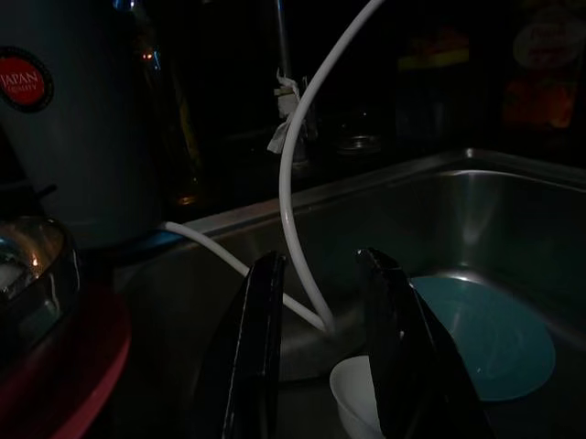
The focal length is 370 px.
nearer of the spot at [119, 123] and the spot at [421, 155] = the spot at [119, 123]
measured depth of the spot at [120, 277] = 37 cm
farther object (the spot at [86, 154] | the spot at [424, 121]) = the spot at [424, 121]
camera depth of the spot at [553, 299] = 48 cm
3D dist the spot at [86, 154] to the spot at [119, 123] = 4 cm
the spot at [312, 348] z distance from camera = 49 cm
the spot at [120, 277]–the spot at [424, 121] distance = 46 cm
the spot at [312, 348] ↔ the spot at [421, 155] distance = 31 cm
